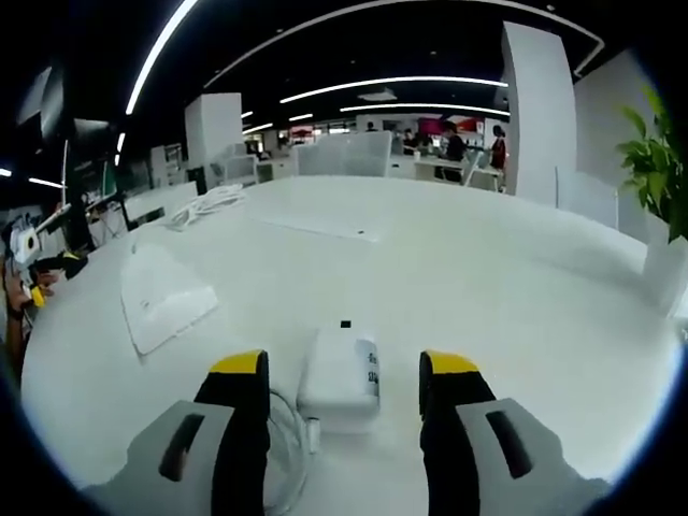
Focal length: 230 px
Question: Estimate the true distance between the white square plastic charger located at (342, 369) and the white table located at (484, 280). (in centimetres) Roughly is fine.
Answer: about 18 cm

Question: Range to the white square plastic charger located at (342, 369) in centimetres? Roughly is fine.
Answer: about 9 cm

Question: What distance is the spot at (434, 103) from the camera at in centimetres? Roughly is fine.
Answer: about 369 cm

Question: Check which of the spot at (174, 175) and the white table located at (484, 280) is farther from the camera.
Answer: the spot at (174, 175)

Question: Which one is closer up, the spot at (439, 98) or the spot at (398, 390)?
Answer: the spot at (398, 390)

